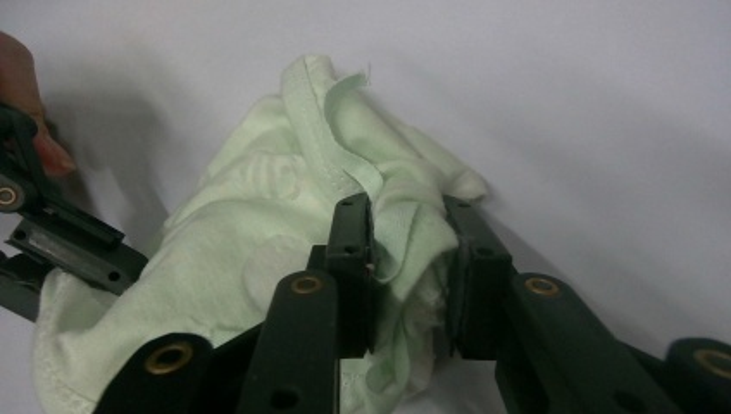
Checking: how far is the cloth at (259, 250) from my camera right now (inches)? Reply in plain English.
3.7 inches or so.
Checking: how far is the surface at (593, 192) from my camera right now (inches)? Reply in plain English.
4.2 inches or so.
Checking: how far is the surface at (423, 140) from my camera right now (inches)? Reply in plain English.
4.6 inches or so.
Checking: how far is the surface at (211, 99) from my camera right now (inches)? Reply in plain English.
6.2 inches or so.
